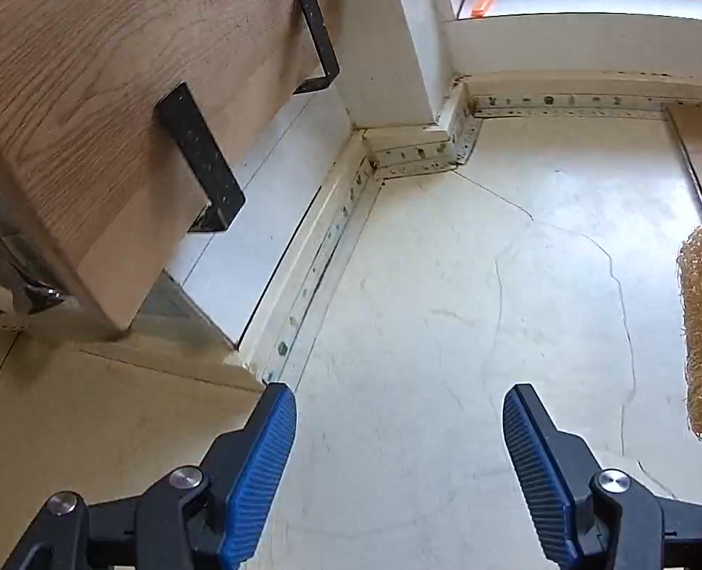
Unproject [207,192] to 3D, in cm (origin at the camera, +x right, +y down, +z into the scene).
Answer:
(-6.8, -4.3, 20.0)

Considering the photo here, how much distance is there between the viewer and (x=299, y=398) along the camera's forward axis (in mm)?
305

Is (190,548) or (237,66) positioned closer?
(190,548)

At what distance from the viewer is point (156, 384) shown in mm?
363

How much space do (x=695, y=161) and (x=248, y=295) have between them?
38.7 centimetres

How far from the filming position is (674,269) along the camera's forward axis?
0.254m

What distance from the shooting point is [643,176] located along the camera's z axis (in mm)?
312

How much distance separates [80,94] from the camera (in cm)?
12.5

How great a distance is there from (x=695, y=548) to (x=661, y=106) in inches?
18.21

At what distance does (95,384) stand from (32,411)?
12.9 centimetres

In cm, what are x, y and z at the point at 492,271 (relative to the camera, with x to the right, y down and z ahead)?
(10.2, -1.0, 31.3)

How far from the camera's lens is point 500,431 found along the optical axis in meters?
0.241

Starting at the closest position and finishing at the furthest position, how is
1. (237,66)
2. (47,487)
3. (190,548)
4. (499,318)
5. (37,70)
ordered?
(190,548) < (37,70) < (237,66) < (499,318) < (47,487)

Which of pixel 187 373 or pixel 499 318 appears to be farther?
pixel 187 373

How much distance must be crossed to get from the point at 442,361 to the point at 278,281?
0.132m

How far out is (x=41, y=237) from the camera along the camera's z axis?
12.9 centimetres

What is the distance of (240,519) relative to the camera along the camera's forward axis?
7.2 cm

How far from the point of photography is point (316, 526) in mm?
243

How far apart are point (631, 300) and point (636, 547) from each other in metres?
0.249

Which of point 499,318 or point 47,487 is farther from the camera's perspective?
point 47,487

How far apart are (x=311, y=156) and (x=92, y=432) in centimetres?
32.7

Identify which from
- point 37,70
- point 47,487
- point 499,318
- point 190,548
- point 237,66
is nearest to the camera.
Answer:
point 190,548

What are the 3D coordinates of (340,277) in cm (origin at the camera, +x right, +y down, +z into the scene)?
(-0.8, -0.6, 36.2)
